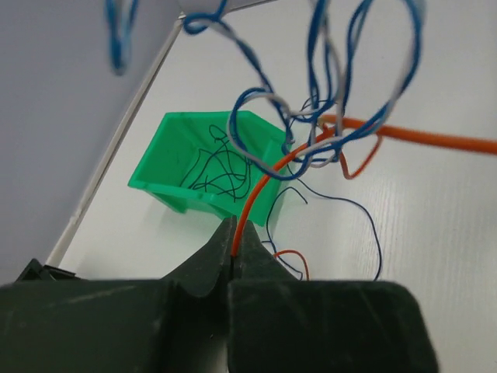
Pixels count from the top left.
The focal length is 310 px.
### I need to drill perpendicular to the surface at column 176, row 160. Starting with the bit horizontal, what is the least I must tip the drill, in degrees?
2

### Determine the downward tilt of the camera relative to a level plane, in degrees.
51

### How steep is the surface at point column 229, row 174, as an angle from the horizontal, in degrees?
4

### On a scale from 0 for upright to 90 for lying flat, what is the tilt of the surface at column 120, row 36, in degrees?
2

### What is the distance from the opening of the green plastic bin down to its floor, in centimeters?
7

